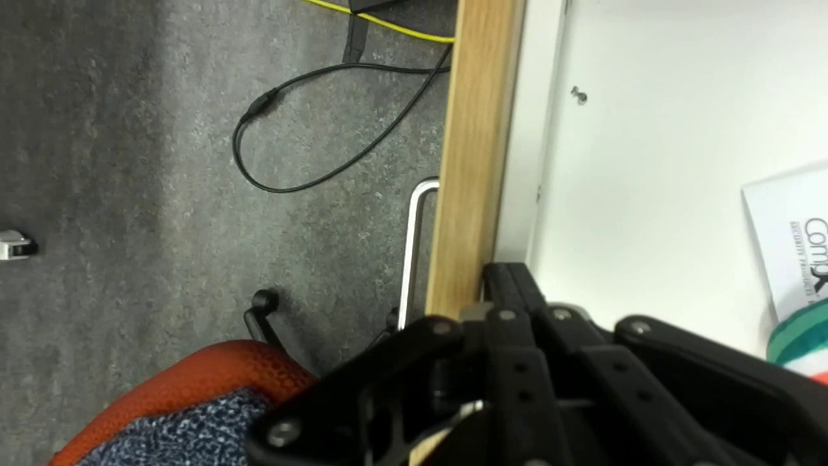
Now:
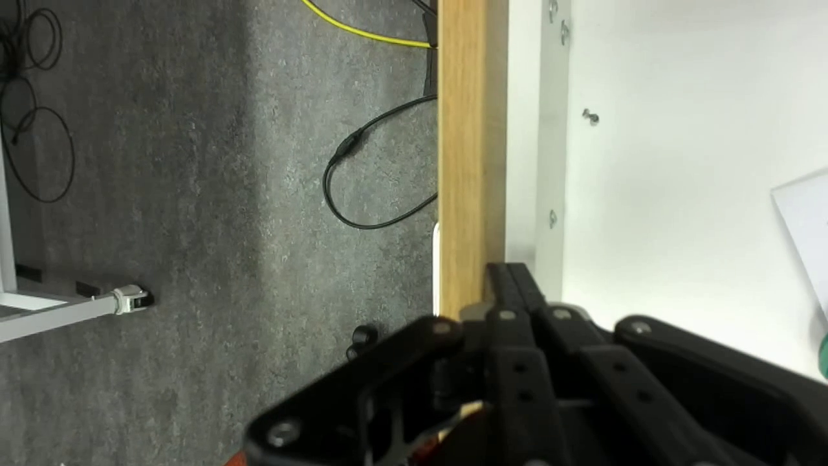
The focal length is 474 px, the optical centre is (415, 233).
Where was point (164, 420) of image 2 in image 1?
[43, 378]
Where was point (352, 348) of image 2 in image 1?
[250, 311]
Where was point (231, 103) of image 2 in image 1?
[137, 44]
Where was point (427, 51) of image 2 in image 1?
[350, 17]
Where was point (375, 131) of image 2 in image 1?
[291, 93]
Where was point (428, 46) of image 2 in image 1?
[350, 12]
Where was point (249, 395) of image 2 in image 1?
[140, 355]
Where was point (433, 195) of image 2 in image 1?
[344, 165]
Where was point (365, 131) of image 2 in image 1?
[280, 91]
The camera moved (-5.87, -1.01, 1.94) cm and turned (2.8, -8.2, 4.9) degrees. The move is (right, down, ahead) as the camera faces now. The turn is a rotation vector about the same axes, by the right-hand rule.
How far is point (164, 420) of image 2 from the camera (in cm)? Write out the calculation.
Same point in image 1: (43, 378)
Lens distortion: small
With the camera's turn undone = (43, 378) rotated by (-2.8, 8.2, -4.9) degrees = (150, 415)
Disparity in x = 150 - 164 = -14 px
Pixels from centre = 150 - 415 = -265 px
Depth = (focal length * move right - pixels from centre * move ahead) / disparity = (474 * (-5.87) - (-265) * 1.94) / (-14) = (-2782.38 - (-514.1)) / (-14) = -2268.28 / (-14) = 162.0 cm
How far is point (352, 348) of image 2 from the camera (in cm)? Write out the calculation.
Same point in image 1: (250, 311)
Lens distortion: small
With the camera's turn undone = (250, 311) rotated by (-2.8, 8.2, -4.9) degrees = (330, 342)
Disparity in x = 330 - 352 = -22 px
Pixels from centre = 330 - 415 = -85 px
Depth = (focal length * move right - pixels from centre * move ahead) / disparity = (474 * (-5.87) - (-85) * 1.94) / (-22) = (-2782.38 - (-164.9)) / (-22) = -2617.48 / (-22) = 119.0 cm
